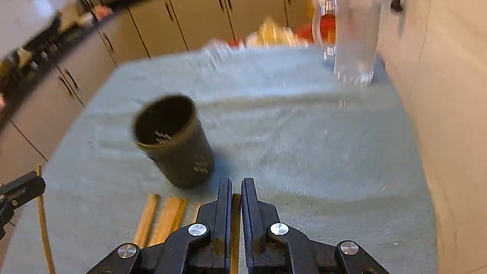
Operator: What's the cup at pixel <167, 128>'s width?
[A] 69 millimeters [B] 102 millimeters
Robot: [A] 69 millimeters
Operator: I need the actual distance from the cup at pixel <167, 128> to the thin wooden stick at pixel <141, 238>, not the on-screen one.
[A] 153 millimeters [B] 225 millimeters
Robot: [A] 153 millimeters
